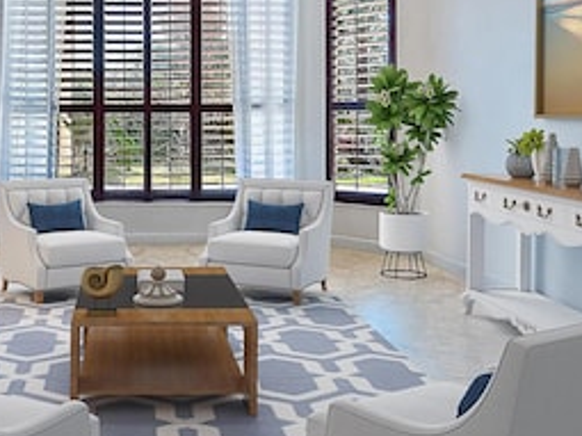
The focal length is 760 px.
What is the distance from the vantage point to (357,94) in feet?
25.2

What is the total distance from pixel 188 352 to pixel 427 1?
4.33 meters

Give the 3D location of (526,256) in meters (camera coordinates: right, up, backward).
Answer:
(1.55, -0.24, -5.64)

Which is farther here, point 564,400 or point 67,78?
point 67,78

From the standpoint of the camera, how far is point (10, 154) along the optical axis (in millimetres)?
7323

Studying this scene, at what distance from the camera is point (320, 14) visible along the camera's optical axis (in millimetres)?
7831

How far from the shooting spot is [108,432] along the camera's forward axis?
3.37m

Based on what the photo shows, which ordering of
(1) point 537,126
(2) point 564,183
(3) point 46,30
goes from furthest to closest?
(3) point 46,30 → (1) point 537,126 → (2) point 564,183

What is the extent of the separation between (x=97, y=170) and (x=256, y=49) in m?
2.08

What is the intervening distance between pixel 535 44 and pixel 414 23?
76.5 inches

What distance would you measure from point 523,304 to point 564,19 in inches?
70.6

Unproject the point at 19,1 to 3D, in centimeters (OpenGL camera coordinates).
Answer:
(-272, 217, -717)

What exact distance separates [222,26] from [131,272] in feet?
13.1

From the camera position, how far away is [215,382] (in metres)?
3.69

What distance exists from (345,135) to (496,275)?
7.63 ft

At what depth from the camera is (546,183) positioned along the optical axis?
15.9 feet

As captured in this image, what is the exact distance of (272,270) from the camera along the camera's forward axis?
5630 mm

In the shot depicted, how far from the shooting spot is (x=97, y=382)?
363 cm

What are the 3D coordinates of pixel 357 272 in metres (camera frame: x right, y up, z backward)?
(0.53, -0.45, -6.85)

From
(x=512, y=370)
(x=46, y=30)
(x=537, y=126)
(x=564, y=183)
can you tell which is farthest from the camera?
(x=46, y=30)

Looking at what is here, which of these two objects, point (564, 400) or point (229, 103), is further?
point (229, 103)

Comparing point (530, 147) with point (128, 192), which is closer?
point (530, 147)

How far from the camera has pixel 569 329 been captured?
1976 millimetres
